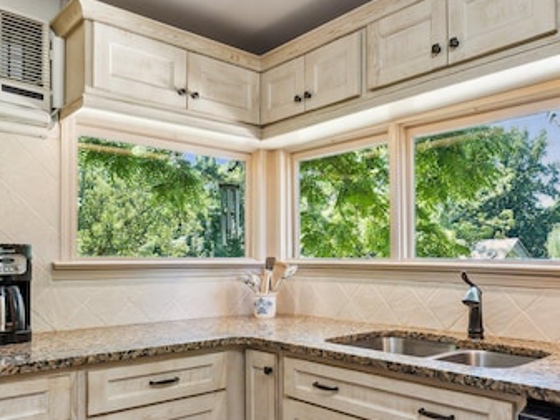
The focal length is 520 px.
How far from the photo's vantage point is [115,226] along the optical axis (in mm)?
2574

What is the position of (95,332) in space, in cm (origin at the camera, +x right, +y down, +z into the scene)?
(-78, 53, 225)

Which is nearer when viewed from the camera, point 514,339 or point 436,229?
point 514,339

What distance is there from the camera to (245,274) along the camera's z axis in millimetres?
2796

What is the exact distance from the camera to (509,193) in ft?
6.81

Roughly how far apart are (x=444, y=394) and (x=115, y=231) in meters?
1.76

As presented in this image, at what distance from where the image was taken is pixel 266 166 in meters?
3.06

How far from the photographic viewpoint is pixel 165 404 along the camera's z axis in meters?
1.89

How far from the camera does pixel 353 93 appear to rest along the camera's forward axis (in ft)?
7.18

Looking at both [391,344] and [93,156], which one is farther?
[93,156]

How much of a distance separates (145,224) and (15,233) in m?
0.60

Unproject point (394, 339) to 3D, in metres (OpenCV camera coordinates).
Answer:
(0.49, 0.55, 2.15)

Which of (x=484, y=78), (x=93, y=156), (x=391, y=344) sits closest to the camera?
(x=484, y=78)

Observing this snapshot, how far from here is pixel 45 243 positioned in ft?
7.63

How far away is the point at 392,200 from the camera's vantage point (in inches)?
95.7

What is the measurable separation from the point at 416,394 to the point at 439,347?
601mm

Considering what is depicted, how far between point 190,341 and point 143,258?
2.48 ft

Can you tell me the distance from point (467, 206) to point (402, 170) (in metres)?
0.36

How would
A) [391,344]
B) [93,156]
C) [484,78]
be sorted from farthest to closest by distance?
[93,156] → [391,344] → [484,78]

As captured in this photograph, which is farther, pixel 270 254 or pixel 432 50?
pixel 270 254

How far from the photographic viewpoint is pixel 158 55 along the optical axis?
92.7 inches

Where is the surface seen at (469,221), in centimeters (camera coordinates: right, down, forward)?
(82, 5, 219)

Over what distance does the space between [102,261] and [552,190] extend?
1938mm
